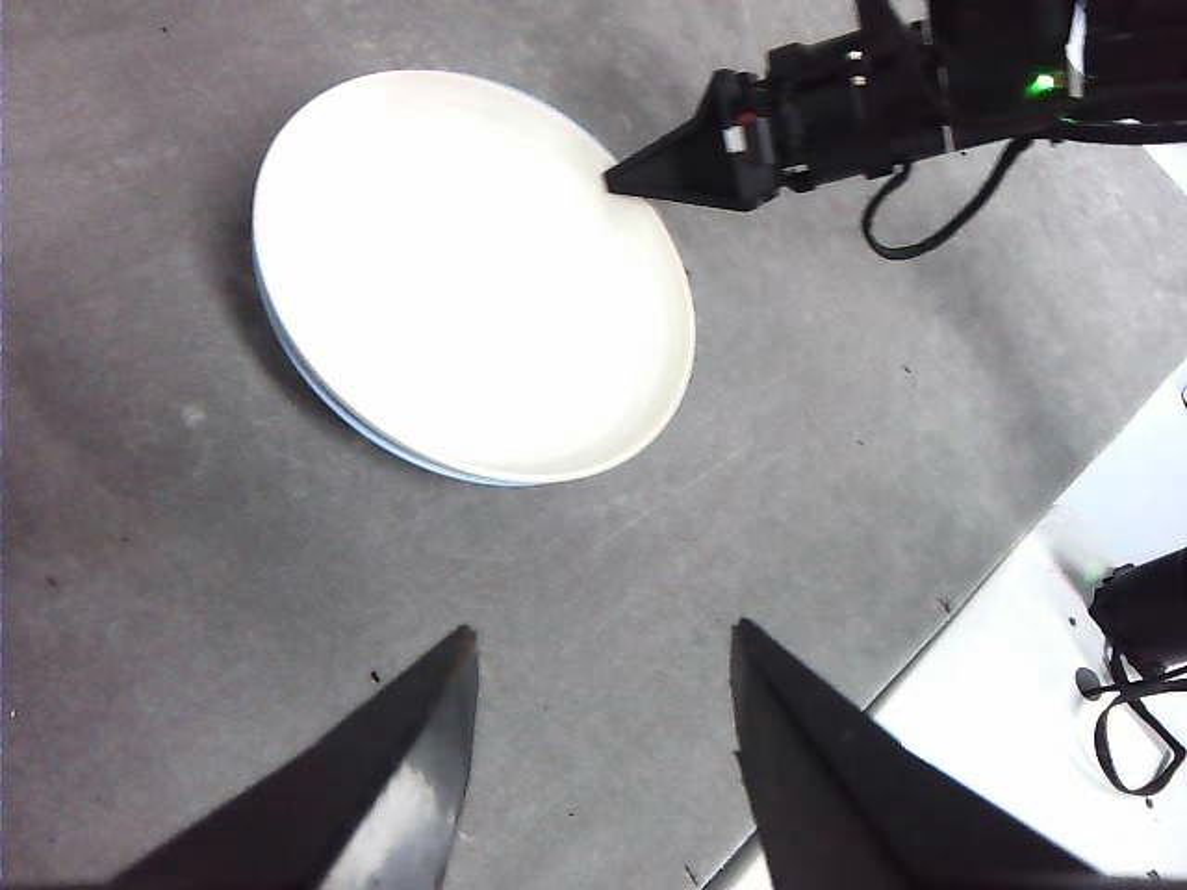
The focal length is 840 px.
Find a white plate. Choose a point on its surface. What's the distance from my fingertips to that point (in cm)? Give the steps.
Where the fingertips would meet: at (614, 648), depth ≈ 12.3 cm
White plate: at (485, 306), depth ≈ 40.9 cm
Ahead = object depth - fingertip depth = 40.9 - 12.3 = 28.6 cm
Right of the fingertips ≈ -6.1 cm
Down from the fingertips ≈ -9.7 cm
Distance = √(ahead² + right² + down²) = √(28.6² + (-6.1)² + (-9.7)²) = 30.8 cm
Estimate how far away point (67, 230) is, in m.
0.374
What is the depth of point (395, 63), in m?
0.491
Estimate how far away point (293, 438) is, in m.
0.372
